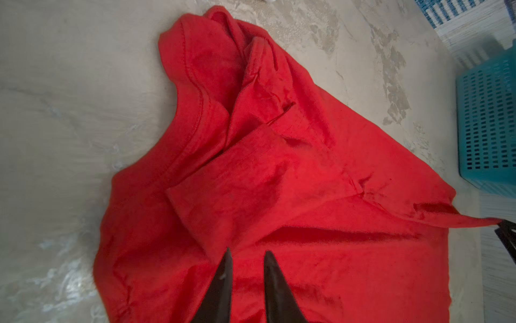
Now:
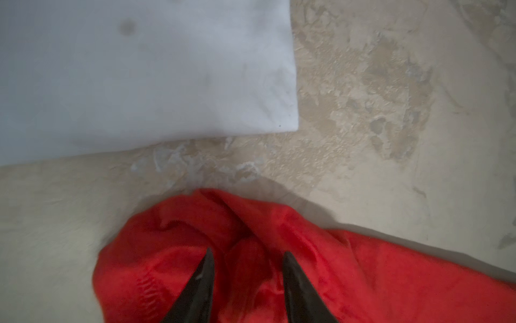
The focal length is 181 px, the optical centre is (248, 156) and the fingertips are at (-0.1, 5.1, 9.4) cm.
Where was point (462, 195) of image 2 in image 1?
[360, 85]
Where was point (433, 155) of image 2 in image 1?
[343, 57]
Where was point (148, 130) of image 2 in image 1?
out of view
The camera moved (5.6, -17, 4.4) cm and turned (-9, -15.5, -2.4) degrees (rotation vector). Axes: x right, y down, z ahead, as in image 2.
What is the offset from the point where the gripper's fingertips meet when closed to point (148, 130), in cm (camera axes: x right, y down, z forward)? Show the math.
In image 1: out of view, so can't triangulate
Depth ≈ 8.7 cm
Right of the camera = (x - centre x) × depth / focal length = (148 - 248) × 8.7 / 181 = -4.8 cm
Down from the camera = (y - centre y) × depth / focal length = (130 - 156) × 8.7 / 181 = -1.2 cm
From the fingertips = (right, down, depth) - fingertips = (-4.8, -1.2, 8.7) - (-0.1, 5.1, 9.4) = (-4.7, -6.3, -0.7) cm
If I closed now, would that point be between the fingertips? no
